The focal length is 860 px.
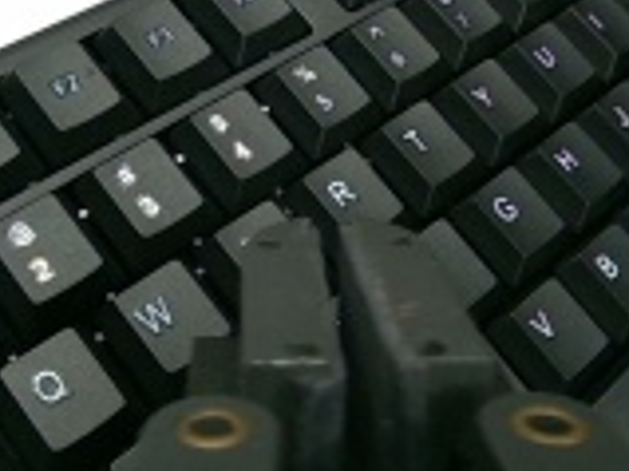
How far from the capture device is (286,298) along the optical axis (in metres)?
0.089

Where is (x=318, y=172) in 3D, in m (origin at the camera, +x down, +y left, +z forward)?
(-0.011, 0.000, 0.144)

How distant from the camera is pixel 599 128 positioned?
0.550ft

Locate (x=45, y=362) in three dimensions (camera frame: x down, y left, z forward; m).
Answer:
(0.017, 0.037, 0.117)

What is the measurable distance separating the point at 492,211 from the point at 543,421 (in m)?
0.082

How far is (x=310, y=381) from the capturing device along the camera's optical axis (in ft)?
0.253

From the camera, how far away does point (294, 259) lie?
98mm

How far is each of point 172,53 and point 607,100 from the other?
0.086 metres

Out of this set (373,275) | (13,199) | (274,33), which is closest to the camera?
(373,275)

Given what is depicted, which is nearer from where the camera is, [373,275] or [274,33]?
[373,275]

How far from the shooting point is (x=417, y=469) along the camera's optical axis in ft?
0.254

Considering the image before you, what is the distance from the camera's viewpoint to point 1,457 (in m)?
0.113

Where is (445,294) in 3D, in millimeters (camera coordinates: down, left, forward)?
(6, -13, 89)

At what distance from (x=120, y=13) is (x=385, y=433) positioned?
0.095 m

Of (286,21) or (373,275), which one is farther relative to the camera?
(286,21)

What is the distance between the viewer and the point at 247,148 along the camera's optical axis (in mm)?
141

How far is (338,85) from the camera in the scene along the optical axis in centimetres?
15.2

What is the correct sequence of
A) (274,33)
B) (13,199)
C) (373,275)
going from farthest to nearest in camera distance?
1. (274,33)
2. (13,199)
3. (373,275)

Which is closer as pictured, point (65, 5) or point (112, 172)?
point (112, 172)

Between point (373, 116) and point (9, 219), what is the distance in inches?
2.61

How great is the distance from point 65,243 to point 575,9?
0.116m

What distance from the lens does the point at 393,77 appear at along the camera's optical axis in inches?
6.17

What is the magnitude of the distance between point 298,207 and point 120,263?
3.1 centimetres
